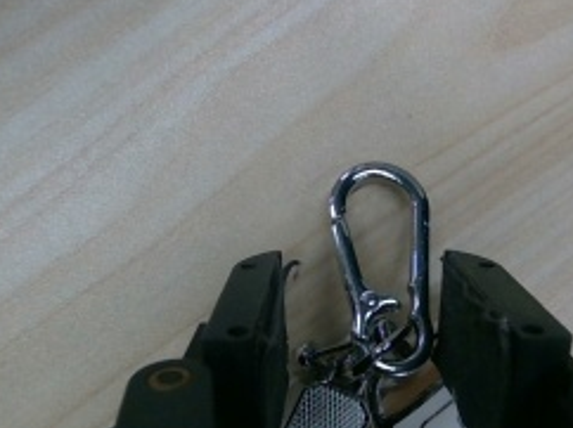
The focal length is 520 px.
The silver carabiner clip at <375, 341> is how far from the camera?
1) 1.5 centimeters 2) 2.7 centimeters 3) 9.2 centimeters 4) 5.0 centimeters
3
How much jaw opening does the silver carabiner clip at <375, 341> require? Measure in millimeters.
16 millimeters
